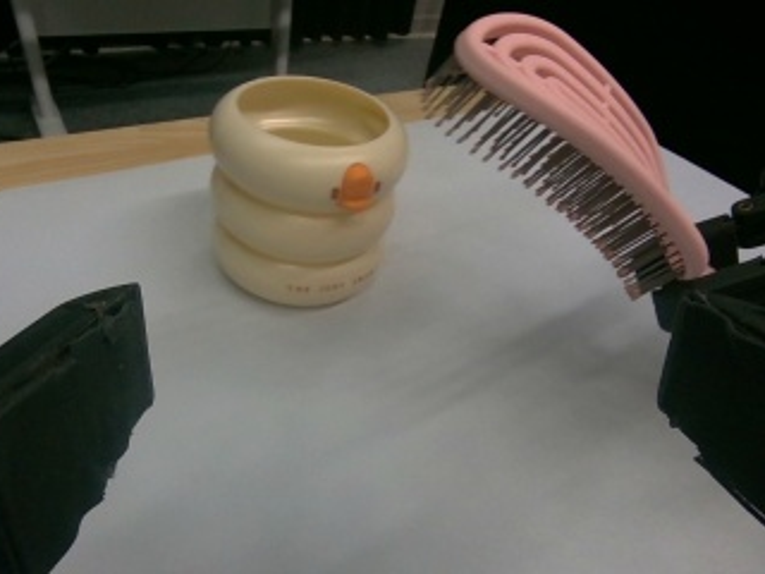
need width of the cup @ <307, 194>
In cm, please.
9.4 cm
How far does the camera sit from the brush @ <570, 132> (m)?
0.164 m
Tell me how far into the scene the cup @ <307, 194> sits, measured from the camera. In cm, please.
24.1 cm
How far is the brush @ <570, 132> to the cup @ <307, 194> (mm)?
119 mm
